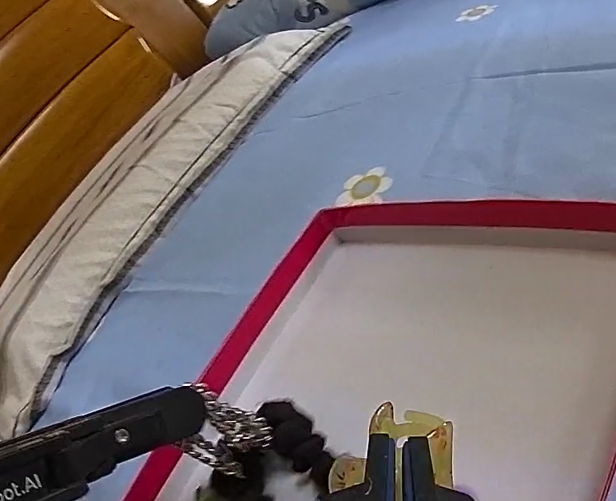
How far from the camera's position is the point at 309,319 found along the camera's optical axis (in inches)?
11.50

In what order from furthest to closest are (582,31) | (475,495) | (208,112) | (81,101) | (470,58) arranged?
1. (81,101)
2. (208,112)
3. (470,58)
4. (582,31)
5. (475,495)

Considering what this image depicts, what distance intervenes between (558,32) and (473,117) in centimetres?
14.6

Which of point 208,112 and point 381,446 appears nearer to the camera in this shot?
point 381,446

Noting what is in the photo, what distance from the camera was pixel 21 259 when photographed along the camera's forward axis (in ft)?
2.387

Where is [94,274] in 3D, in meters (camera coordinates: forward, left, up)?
(0.512, 0.239, -0.020)

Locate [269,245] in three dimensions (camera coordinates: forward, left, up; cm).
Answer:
(38.2, 3.0, 0.4)

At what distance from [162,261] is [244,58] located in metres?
0.358

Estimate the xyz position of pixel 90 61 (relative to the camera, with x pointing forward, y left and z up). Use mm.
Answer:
(875, 447, 389)

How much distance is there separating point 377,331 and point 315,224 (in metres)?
0.094

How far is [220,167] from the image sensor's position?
590 mm

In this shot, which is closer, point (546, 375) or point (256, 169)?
point (546, 375)

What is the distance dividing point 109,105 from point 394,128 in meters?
0.710

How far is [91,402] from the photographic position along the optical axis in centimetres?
38.4

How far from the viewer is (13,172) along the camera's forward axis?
788mm

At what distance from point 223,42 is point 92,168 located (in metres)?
0.340

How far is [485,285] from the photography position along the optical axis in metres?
0.233

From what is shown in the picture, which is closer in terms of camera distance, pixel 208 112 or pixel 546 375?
pixel 546 375

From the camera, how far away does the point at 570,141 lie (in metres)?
0.272

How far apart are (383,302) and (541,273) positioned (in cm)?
8.8

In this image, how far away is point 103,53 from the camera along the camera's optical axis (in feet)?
2.928

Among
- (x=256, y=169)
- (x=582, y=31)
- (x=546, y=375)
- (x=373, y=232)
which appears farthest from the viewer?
(x=256, y=169)

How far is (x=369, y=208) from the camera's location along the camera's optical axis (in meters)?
0.301
